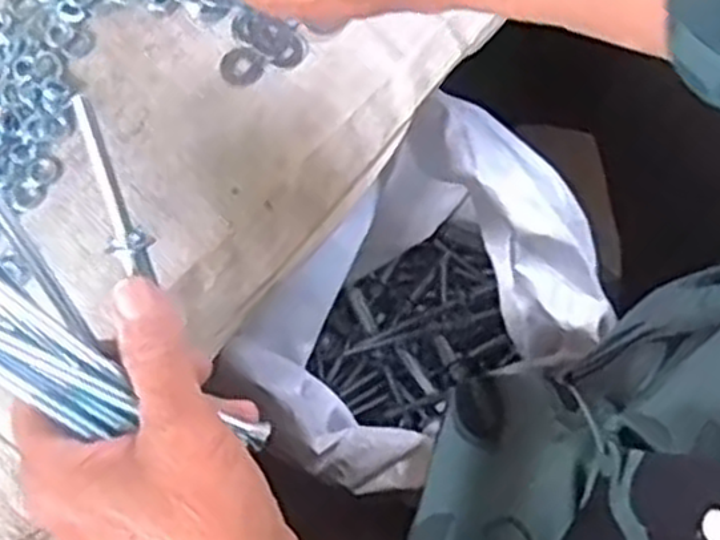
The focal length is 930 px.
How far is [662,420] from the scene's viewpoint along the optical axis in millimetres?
298

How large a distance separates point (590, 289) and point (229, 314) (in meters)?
0.219

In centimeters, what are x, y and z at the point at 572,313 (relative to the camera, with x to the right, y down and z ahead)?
(11.7, 2.4, 51.4)

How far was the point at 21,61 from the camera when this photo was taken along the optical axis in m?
0.412

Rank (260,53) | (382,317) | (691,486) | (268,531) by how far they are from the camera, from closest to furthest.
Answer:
(691,486), (268,531), (260,53), (382,317)

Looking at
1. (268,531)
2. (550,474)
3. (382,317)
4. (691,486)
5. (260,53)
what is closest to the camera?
(691,486)

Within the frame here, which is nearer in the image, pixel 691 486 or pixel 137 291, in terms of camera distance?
pixel 691 486

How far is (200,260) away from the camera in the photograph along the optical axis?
0.394m

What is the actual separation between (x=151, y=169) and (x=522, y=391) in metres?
0.191

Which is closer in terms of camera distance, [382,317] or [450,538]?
[450,538]

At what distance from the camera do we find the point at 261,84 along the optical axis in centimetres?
41.1

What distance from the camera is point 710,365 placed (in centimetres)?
30.2

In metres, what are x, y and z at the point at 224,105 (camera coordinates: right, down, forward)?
(-0.060, -0.073, 0.411)

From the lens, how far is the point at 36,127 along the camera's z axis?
404 mm

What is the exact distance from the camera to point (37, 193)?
401mm

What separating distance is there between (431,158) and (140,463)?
0.276 meters

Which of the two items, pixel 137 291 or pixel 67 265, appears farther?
pixel 67 265

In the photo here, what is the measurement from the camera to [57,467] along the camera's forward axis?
0.305 meters

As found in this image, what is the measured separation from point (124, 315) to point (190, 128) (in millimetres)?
118

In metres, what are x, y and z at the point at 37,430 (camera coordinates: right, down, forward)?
(-0.110, 0.055, 0.315)

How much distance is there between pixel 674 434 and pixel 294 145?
20.2cm

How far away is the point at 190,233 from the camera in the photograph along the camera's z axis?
0.398m

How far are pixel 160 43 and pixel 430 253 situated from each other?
296mm
